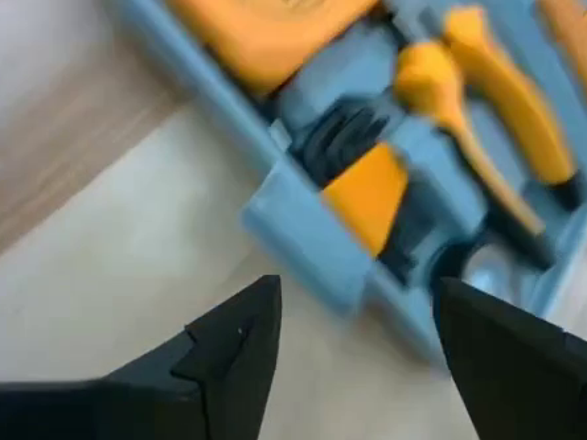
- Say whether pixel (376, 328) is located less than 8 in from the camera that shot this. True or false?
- True
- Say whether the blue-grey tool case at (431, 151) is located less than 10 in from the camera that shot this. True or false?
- True
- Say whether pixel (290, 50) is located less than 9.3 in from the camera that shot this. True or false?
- True
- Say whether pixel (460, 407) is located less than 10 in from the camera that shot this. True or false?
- True
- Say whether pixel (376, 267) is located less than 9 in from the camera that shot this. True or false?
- True
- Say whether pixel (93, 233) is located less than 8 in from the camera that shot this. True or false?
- True
